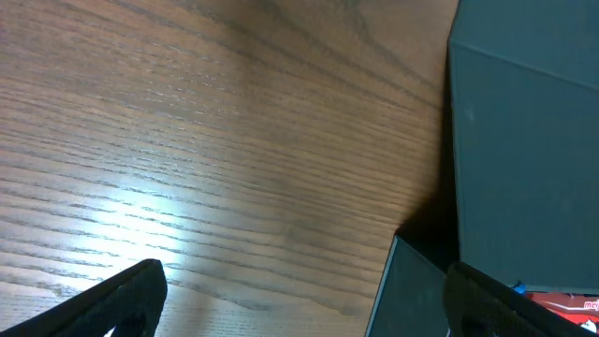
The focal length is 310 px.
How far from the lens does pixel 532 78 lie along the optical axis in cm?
25.5

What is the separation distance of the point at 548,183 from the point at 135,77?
30.7 centimetres

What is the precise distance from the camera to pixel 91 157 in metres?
0.198

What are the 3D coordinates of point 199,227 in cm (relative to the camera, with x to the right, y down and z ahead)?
(-7.6, 4.4, 22.6)

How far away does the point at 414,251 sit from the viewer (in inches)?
9.56

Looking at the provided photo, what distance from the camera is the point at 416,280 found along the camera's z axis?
23.3 cm

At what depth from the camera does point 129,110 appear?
0.197m

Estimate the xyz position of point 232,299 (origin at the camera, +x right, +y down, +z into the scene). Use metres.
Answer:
(-0.056, 0.106, 0.247)

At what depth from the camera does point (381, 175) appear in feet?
0.827

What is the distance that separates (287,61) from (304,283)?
0.589ft

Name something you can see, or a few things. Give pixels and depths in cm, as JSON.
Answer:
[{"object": "table", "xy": [188, 140], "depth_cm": 21.0}]

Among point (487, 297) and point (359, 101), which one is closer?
point (487, 297)

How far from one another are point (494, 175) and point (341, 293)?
0.158 meters

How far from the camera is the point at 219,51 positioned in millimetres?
201

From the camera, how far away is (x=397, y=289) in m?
0.254

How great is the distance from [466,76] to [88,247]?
1.004 ft

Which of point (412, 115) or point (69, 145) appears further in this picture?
point (412, 115)
